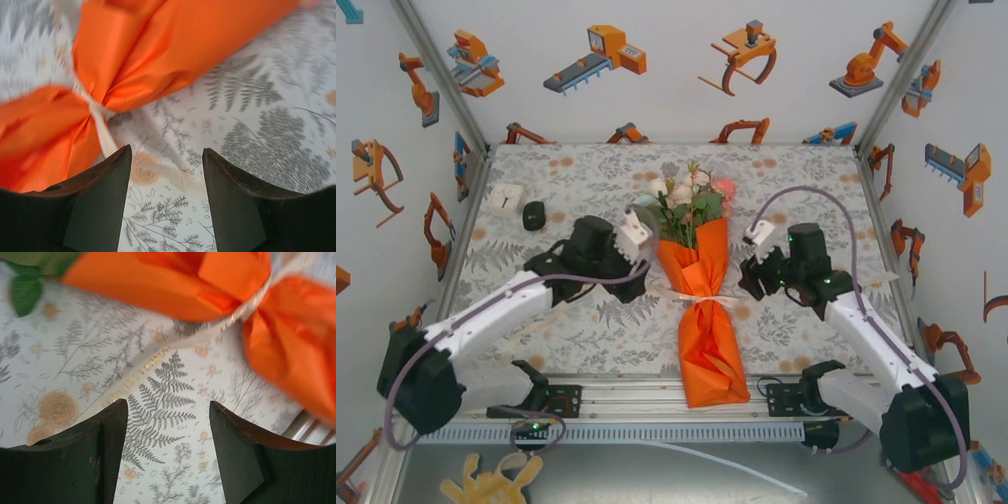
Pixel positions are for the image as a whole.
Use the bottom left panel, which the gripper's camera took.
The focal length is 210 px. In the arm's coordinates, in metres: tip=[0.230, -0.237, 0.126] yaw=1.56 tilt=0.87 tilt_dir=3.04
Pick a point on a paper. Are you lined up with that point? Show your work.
Paper: at (157, 284)
Going straight down, the gripper lands at: (159, 392)
Error right in the picture: about -0.004 m
Error up in the picture: about 0.113 m
Picture right, in the arm's axes = (cos(yaw), sin(yaw)) = (cos(1.56), sin(1.56)) = (0.011, 1.000)
Picture up, in the arm's axes = (-sin(yaw), cos(yaw)) = (-1.000, 0.011)
Move = error right * picture right + error up * picture up = -0.004 * (0.011, 1.000) + 0.113 * (-1.000, 0.011) = (-0.113, -0.003) m
New position = tip + move = (0.230, -0.237) + (-0.113, -0.003) = (0.117, -0.240) m
Distance to move = sqrt((-0.113)^2 + (-0.003)^2) = 0.113 m
Lined up (within 0.02 m)? 0.113 >= 0.02, so no
